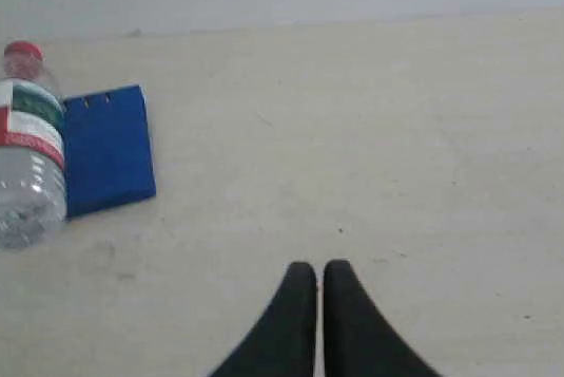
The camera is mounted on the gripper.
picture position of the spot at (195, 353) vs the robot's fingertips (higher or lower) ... lower
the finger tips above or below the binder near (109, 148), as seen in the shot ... below
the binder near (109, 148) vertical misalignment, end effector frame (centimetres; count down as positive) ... 7.6
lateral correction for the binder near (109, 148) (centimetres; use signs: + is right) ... -17.8
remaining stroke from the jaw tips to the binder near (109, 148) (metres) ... 0.321
